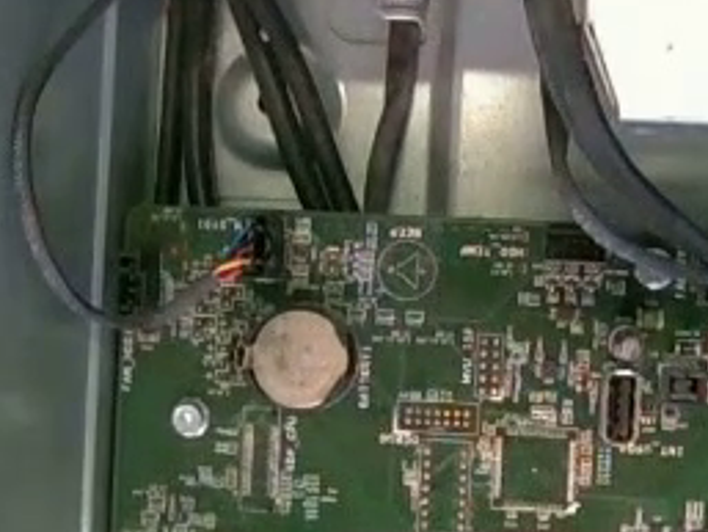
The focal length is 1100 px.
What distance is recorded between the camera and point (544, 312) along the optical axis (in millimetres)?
220

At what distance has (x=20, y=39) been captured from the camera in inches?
7.75

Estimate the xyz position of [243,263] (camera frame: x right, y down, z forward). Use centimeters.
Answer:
(-2.0, 0.0, 21.2)

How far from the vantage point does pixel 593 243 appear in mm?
216

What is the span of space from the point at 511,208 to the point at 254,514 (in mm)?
84

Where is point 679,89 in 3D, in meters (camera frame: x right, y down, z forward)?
(0.042, -0.023, 0.137)

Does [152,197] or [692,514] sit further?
[152,197]

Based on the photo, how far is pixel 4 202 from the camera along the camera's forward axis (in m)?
0.20

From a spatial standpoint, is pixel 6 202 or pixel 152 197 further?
pixel 152 197

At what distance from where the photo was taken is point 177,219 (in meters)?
0.24

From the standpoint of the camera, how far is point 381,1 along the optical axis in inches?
9.43

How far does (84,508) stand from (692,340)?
128 millimetres

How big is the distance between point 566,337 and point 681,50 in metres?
0.09

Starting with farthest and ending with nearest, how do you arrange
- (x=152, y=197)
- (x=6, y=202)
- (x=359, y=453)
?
(x=152, y=197) > (x=359, y=453) > (x=6, y=202)

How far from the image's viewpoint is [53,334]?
21.6cm

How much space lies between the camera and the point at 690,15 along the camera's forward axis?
0.14 meters

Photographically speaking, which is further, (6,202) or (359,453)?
(359,453)

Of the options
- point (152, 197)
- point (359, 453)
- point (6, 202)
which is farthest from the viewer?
point (152, 197)

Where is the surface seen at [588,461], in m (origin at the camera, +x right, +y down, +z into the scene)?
(0.048, 0.040, 0.218)

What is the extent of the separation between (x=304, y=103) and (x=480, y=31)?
0.04 meters

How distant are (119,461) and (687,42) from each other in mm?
152

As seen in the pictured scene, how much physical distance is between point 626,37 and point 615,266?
0.09 m

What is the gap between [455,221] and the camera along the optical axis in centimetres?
22.4
